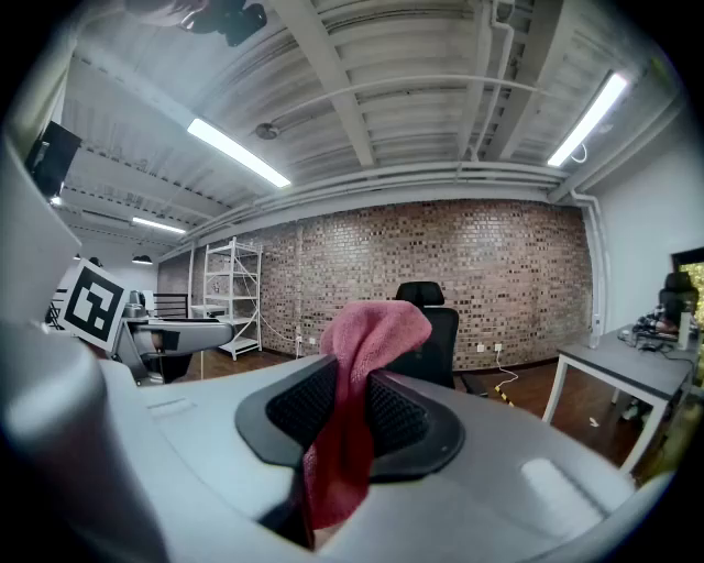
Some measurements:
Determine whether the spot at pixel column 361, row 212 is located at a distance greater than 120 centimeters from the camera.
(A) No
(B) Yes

(B)

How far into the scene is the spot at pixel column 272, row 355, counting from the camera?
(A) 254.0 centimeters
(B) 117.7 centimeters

(A)

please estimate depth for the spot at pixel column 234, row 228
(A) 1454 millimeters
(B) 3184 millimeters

(B)

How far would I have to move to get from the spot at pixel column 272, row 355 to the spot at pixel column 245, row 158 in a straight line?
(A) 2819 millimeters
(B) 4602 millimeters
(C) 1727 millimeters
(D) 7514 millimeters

(A)

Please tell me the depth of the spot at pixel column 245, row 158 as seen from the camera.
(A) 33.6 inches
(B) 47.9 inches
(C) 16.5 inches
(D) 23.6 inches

(B)

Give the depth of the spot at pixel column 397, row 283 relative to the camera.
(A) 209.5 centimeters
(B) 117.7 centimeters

(A)

